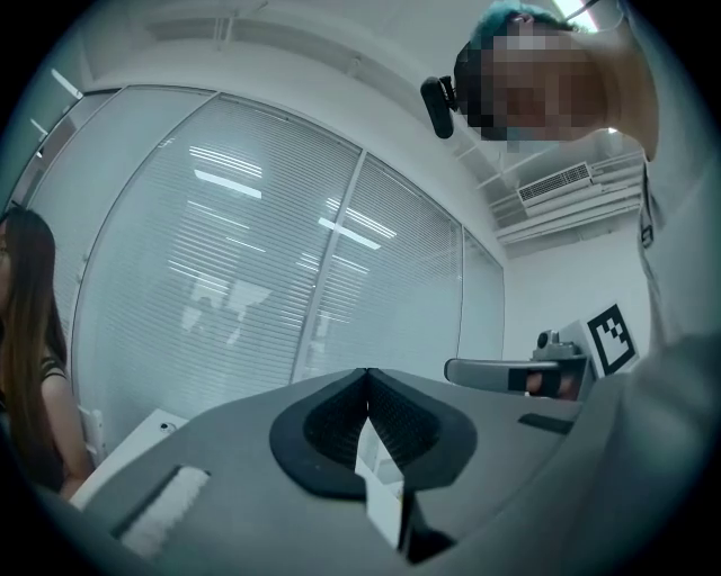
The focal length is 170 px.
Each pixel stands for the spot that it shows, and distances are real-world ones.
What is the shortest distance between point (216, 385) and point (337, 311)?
0.583 m

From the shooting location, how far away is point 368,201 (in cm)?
92.9

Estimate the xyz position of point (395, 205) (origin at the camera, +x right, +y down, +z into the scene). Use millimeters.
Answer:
(224, -537, 1034)

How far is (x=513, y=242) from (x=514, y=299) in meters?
0.789

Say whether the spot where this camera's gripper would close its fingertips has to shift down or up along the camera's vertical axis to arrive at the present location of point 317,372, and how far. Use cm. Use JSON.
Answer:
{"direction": "down", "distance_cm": 31.5}

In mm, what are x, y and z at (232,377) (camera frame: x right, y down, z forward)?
(-489, 344, 509)

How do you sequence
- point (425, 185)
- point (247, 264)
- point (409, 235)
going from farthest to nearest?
point (425, 185), point (409, 235), point (247, 264)

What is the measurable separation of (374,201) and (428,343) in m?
0.941

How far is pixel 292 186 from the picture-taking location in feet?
2.337

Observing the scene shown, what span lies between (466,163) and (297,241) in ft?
8.006

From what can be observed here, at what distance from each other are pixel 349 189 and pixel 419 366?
1.109 m

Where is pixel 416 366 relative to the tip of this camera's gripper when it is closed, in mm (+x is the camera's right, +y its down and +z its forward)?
(318, 420, 827)

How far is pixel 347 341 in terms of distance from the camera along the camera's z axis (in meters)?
0.759

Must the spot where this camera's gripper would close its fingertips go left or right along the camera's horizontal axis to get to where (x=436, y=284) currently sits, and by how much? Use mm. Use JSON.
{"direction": "right", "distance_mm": 510}

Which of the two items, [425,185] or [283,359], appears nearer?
[283,359]

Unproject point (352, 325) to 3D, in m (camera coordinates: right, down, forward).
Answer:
(-0.044, 0.180, 0.778)

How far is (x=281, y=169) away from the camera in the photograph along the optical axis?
2.262 feet

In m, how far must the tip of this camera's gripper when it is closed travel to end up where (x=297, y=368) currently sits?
0.628

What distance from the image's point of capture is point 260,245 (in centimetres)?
62.4

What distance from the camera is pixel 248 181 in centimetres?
60.9

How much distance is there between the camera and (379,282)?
88.4cm

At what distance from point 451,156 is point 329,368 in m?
2.552

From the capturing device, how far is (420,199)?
1.188m

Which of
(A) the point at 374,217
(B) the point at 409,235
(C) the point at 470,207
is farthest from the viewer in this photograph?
(C) the point at 470,207

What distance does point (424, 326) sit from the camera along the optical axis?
3.299 feet

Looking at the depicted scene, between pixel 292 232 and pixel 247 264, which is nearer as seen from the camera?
pixel 247 264

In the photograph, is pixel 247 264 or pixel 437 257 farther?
pixel 437 257
